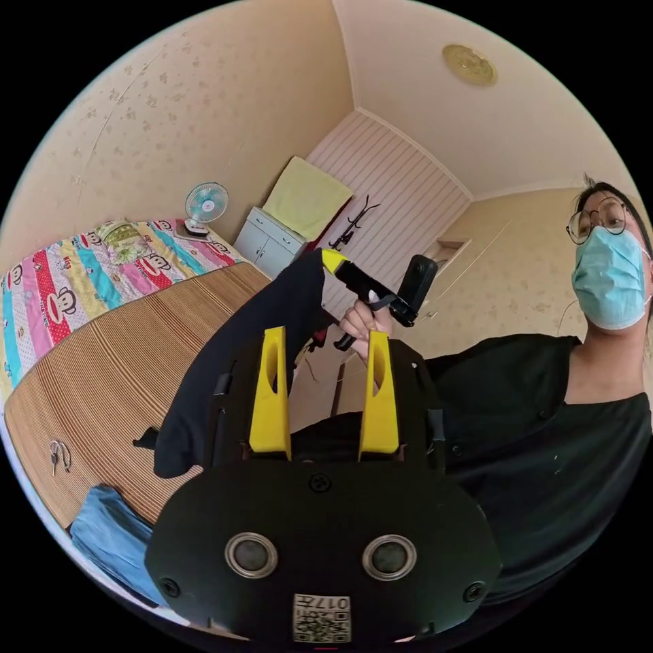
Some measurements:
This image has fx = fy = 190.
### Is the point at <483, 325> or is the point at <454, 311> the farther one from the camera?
The point at <454, 311>

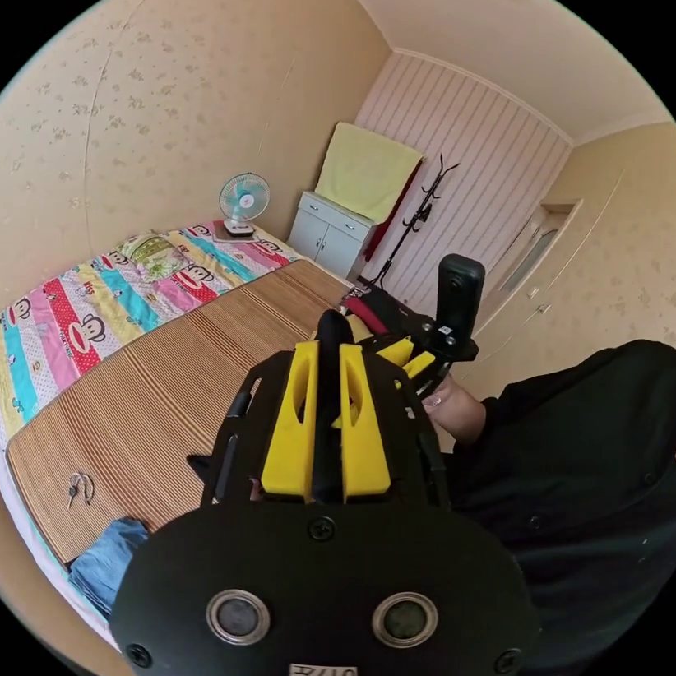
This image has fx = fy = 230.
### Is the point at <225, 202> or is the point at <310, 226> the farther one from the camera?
The point at <310, 226>

